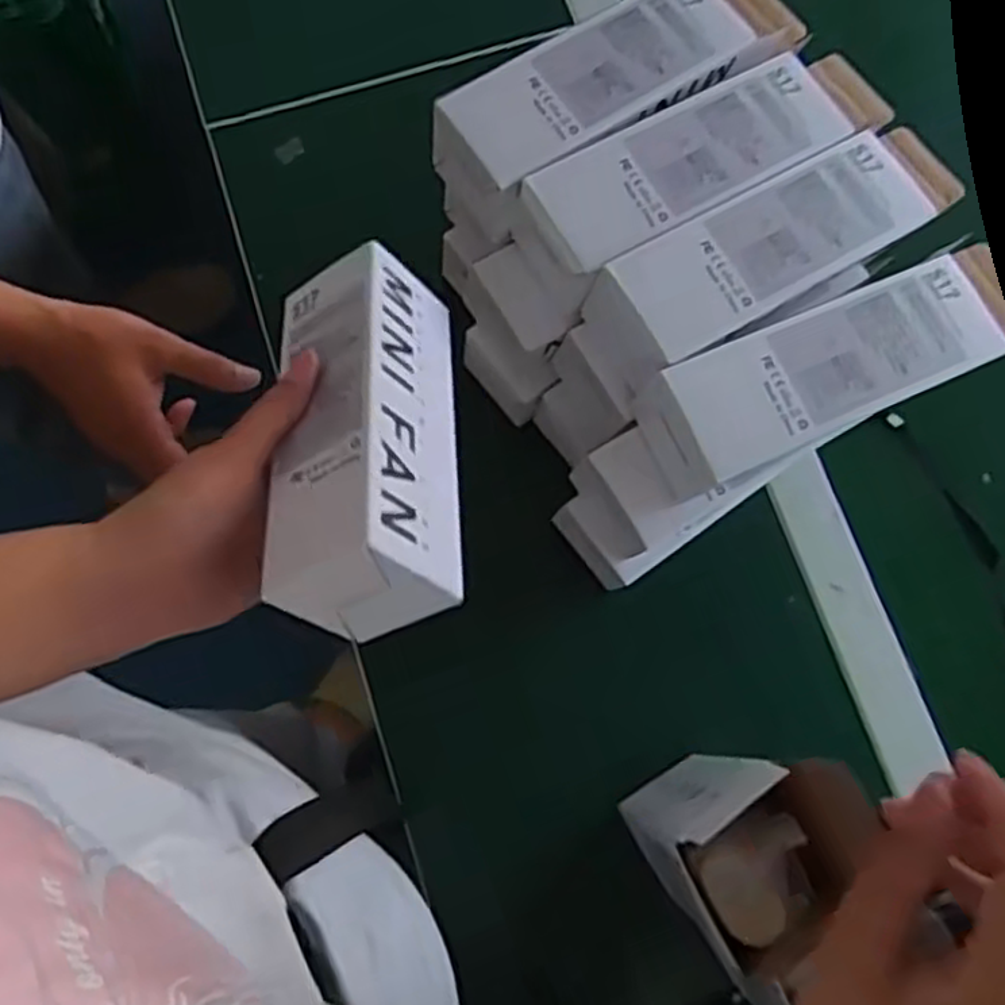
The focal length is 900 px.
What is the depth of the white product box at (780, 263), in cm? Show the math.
Edges: (608, 394), (947, 170)
Actual size ≈ 22.1 cm
Size in pixels = √((947 - 608)² + (394 - 170)²) = 406 px
Distance = focal length × actual size / size in pixels = 900 × 22.1 / 406 = 49.0 cm
